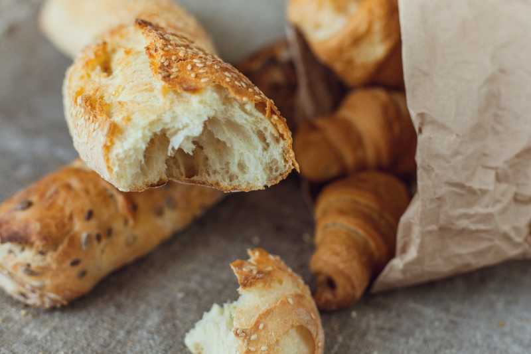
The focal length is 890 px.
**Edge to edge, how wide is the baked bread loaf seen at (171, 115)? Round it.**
6cm

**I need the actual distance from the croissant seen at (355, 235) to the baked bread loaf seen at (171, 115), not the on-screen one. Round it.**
12cm

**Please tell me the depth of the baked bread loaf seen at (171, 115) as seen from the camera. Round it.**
34cm

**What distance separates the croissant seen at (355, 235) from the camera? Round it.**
42cm

